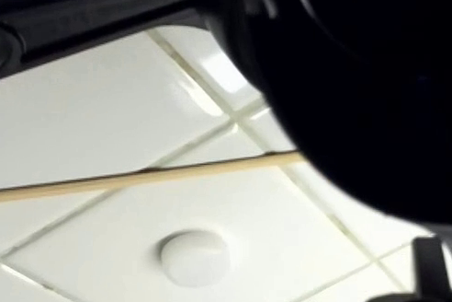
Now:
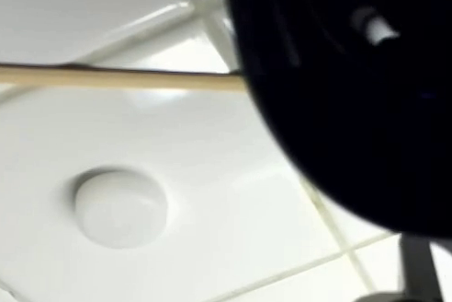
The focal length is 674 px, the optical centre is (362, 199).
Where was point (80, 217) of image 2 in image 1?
[166, 268]
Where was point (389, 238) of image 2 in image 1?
[406, 247]
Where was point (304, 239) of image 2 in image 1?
[338, 258]
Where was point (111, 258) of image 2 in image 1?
[192, 292]
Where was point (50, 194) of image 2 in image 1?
[141, 255]
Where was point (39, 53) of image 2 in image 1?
[123, 165]
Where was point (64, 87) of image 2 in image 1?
[143, 184]
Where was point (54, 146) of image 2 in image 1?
[141, 223]
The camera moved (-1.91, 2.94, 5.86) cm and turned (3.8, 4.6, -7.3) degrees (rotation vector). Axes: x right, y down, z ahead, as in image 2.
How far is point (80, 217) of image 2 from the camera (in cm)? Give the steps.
Match in image 1: (166, 268)
Lens distortion: small
Corrected for the turn = (166, 268) rotated by (-3.8, -4.6, 7.3) degrees = (94, 286)
Parallax in y = 286 - 217 = 69 px
Pixels from centre = 286 - 199 = 87 px
Depth = (focal length * move down - pixels from centre * move ahead) / parallax = (674 * 2.94 - 87 * 5.86) / 69 = (1981.56 - 509.82) / 69 = 1471.74 / 69 = 21.3 cm
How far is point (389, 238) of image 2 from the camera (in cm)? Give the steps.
Match in image 1: (406, 247)
Lens distortion: small
Corrected for the turn = (406, 247) rotated by (-3.8, -4.6, 7.3) degrees = (343, 294)
Parallax in y = 294 - 238 = 56 px
Pixels from centre = 294 - 199 = 95 px
Depth = (focal length * move down - pixels from centre * move ahead) / parallax = (674 * 2.94 - 95 * 5.86) / 56 = (1981.56 - 556.7) / 56 = 1424.86 / 56 = 25.4 cm
